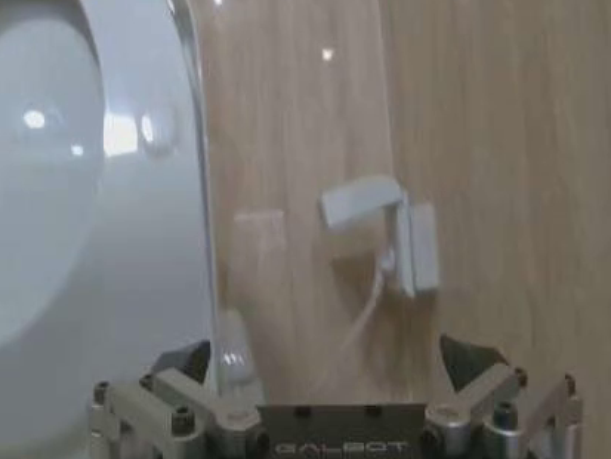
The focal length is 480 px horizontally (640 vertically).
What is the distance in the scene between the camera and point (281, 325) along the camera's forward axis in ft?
2.378

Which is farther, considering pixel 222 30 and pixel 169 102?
pixel 222 30

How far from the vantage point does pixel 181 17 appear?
44.8 cm

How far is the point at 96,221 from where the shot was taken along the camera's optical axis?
1.227 ft

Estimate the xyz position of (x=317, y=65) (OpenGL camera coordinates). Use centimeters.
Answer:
(2.0, 20.2, -77.6)

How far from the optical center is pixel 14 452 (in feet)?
1.251

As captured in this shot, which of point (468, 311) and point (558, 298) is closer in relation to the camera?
point (558, 298)

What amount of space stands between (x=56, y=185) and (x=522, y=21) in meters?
0.442

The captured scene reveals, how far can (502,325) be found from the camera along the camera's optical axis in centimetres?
45.9

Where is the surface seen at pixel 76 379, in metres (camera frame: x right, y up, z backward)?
(-0.176, -0.087, -0.368)

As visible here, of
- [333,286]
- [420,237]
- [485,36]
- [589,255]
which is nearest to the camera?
[589,255]

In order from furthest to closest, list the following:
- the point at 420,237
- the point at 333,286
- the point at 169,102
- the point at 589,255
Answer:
1. the point at 333,286
2. the point at 420,237
3. the point at 169,102
4. the point at 589,255

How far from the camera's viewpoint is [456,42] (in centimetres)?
53.4

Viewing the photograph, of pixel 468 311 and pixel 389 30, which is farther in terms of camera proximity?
pixel 389 30

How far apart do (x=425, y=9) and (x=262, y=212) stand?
0.322 m

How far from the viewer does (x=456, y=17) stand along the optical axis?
0.531 meters

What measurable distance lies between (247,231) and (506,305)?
0.399m

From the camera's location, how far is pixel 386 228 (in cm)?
66.5

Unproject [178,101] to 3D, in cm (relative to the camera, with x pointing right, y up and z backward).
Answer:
(-11.0, 8.3, -41.0)

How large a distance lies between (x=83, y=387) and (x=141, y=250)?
91 millimetres

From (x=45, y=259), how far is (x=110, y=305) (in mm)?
110

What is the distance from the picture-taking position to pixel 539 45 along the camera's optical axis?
388 mm

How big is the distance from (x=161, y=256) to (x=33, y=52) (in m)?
0.257
